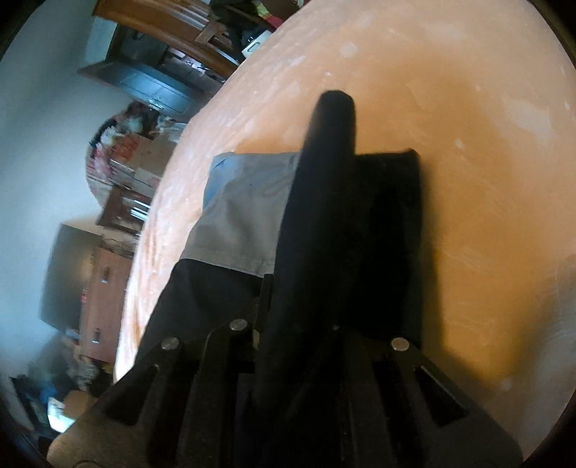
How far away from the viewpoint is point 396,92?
119 millimetres

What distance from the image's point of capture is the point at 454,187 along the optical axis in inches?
3.15

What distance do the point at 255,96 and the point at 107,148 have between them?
1.736 metres

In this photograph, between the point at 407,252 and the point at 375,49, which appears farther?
the point at 375,49

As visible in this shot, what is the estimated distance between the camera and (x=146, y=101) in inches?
61.04

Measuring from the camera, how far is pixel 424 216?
9.0 cm

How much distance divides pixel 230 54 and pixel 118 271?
5.741 feet

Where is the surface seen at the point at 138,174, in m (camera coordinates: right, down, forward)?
(-1.156, -0.433, 1.405)

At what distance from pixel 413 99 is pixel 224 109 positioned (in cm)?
51.5

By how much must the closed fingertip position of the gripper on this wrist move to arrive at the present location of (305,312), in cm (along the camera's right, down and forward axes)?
(0.5, -0.8, -5.4)

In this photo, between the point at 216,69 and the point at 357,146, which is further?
the point at 216,69

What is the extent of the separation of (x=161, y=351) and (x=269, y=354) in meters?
0.039

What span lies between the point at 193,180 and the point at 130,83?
225.2 cm

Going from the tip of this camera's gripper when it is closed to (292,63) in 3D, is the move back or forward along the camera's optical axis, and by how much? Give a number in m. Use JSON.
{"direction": "forward", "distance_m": 0.155}

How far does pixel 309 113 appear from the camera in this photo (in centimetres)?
19.1

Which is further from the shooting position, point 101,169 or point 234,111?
point 101,169

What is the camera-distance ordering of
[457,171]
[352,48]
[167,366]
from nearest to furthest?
[167,366] → [457,171] → [352,48]

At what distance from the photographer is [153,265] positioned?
0.471 m

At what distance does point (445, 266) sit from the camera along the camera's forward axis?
0.247 ft

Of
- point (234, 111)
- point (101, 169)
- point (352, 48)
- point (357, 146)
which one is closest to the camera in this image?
point (357, 146)

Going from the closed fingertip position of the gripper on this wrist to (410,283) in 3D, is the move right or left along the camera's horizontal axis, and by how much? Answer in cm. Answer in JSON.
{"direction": "right", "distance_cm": 5.3}

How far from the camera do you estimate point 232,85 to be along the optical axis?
0.633m

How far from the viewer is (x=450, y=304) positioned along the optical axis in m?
0.068

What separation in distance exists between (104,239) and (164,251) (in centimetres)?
147.1

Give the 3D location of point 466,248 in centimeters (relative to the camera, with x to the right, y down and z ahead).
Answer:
(7.3, 0.7, 7.0)

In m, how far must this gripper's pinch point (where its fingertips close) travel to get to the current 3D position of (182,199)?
0.409

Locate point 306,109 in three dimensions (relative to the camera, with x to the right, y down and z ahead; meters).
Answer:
(0.018, -0.120, 0.199)
